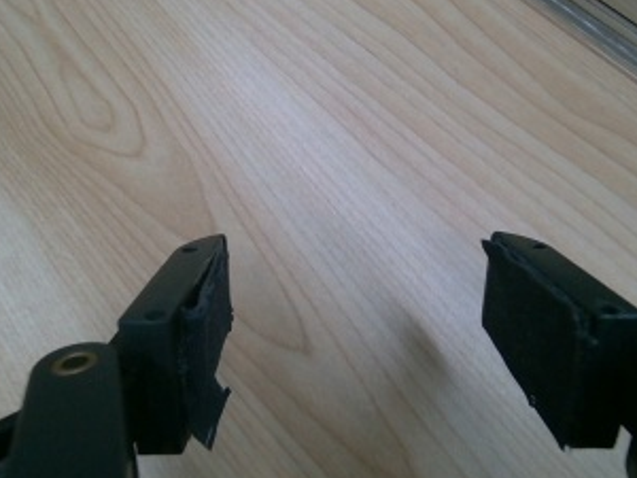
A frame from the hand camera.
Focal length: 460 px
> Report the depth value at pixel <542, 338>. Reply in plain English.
The camera is separated from pixel <542, 338> by 3.0 inches.
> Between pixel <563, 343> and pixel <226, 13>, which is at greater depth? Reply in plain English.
Of pixel <563, 343> and pixel <226, 13>, the one farther from the camera is pixel <226, 13>.
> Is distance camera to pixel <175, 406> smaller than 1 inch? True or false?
false
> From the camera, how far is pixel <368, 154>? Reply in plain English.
In camera coordinates, pixel <368, 154> has a depth of 5.7 inches.
